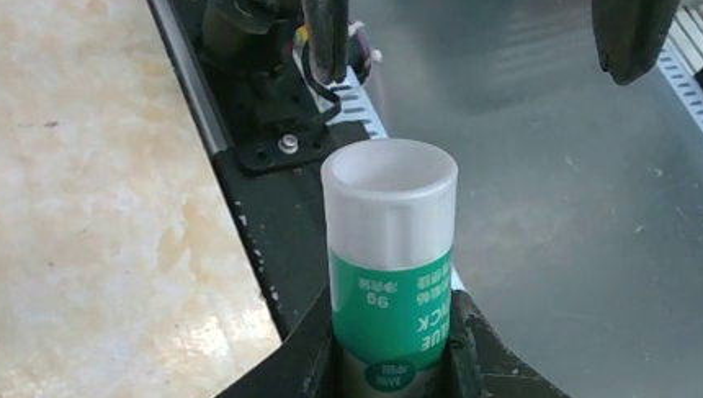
Depth to the surface at 496,22, please. (Unit: centimetres) A rough figure will do. Answer in a sentence.
Looking through the camera, the surface at 496,22 is about 64cm away.
Measure the surface at 496,22 to the surface at 144,105, straight line. (Unit: centimetres) A rough figure will do. Answer in a sentence.
The surface at 496,22 and the surface at 144,105 sit about 33cm from each other.
Tell me: the surface at 656,248 or the surface at 131,126, which is nearer the camera? Answer in a sentence.
Depth-wise, of the surface at 656,248 and the surface at 131,126, the nearer is the surface at 131,126.
What depth would a depth sensor at the camera report for the surface at 144,105? (Unit: centimetres) A rough figure will do. Answer in a sentence.
The picture puts the surface at 144,105 at a depth of 47cm.
What's nearer the camera in this picture, the surface at 144,56 or the surface at 337,33? Answer in a sentence.
Of the surface at 144,56 and the surface at 337,33, the shallower in depth is the surface at 337,33.
How far away does the surface at 399,248 sit from the point where this was shot? (Unit: centimetres) A rough figure will do. Tell me briefly.
The scene depth at the surface at 399,248 is 10cm.
